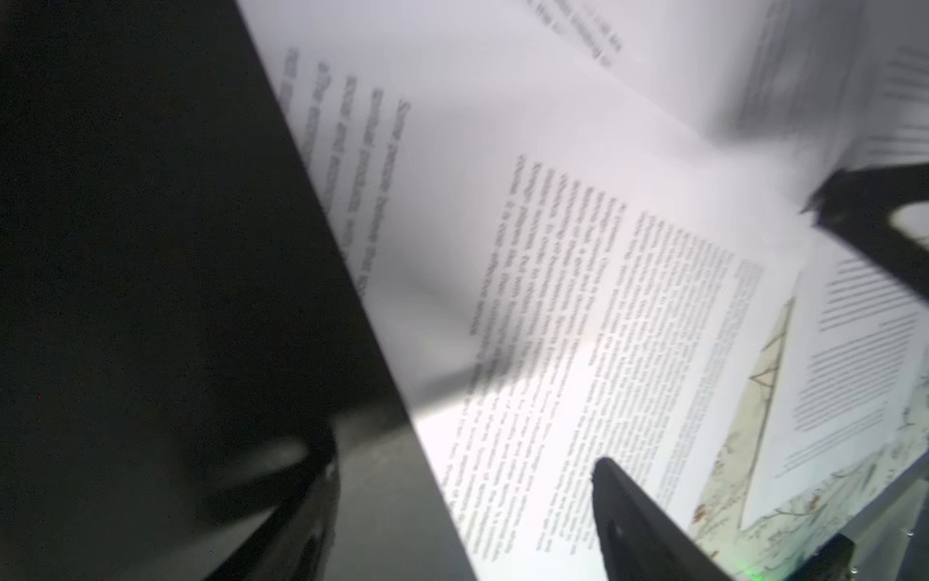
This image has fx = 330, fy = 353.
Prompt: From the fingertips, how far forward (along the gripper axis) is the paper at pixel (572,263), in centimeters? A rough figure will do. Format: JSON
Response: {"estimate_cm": 5}

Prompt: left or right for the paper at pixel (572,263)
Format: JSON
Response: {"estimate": "right"}

